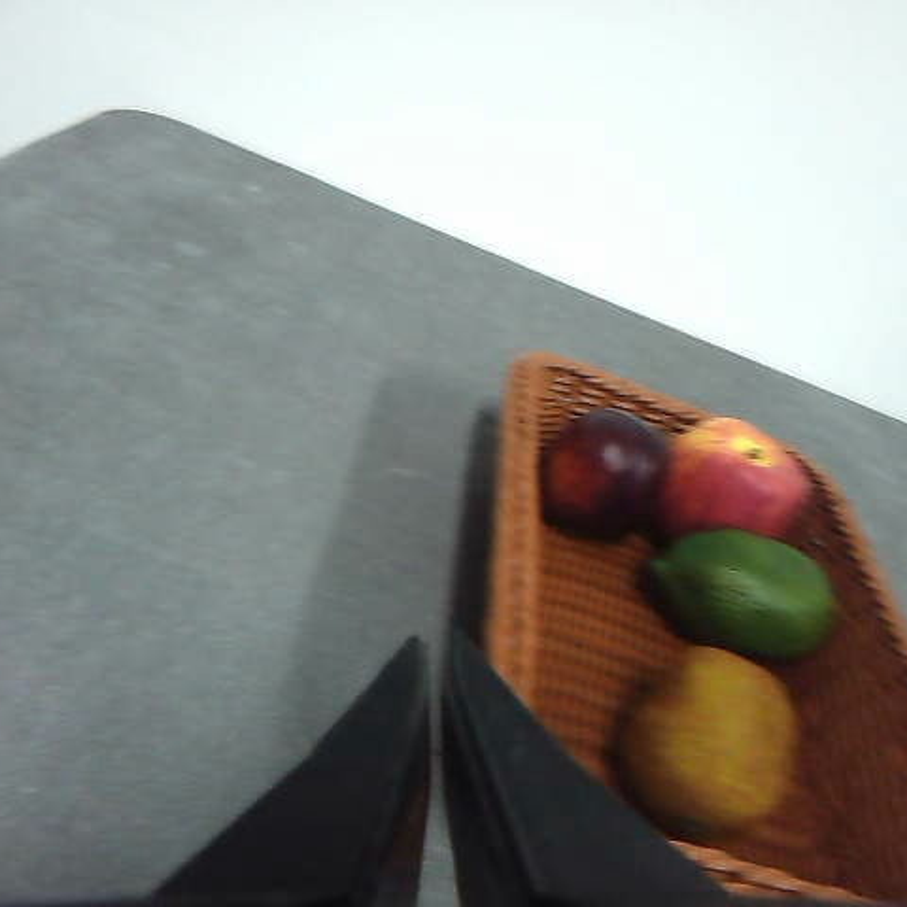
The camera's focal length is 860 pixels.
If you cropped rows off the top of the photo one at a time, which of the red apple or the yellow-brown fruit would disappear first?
the red apple
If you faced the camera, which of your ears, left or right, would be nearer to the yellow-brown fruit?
left
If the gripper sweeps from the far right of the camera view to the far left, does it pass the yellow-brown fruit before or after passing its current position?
before
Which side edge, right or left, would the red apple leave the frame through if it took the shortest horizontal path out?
right
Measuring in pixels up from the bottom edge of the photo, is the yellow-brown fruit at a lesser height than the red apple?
yes
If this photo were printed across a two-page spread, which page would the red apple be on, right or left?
right
